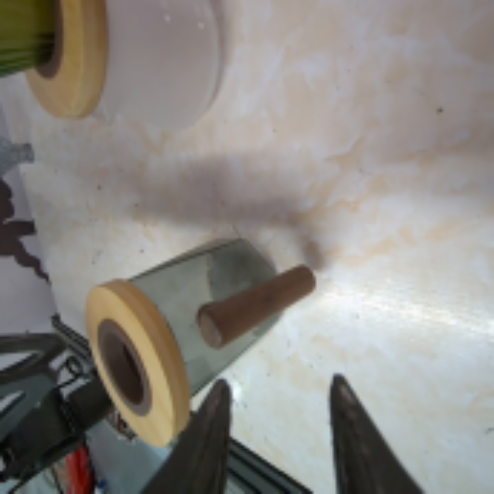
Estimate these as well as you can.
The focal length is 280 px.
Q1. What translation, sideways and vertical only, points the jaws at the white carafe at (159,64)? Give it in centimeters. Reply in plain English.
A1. The offset is 7.1 cm to the left and 9.8 cm up.

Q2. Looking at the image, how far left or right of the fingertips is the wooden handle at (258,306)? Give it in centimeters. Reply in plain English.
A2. Approximately 0.9 cm to the left.

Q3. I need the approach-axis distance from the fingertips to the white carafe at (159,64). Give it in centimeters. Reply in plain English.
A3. I'd say 13.6 cm.

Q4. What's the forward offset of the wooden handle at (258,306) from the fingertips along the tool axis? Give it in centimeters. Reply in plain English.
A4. Estimated 5.4 cm.

